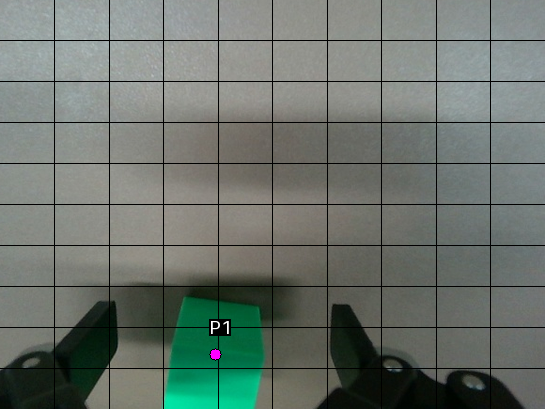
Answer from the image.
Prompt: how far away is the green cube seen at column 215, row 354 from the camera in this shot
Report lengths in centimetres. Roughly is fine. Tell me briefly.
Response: Approximately 13 centimetres.

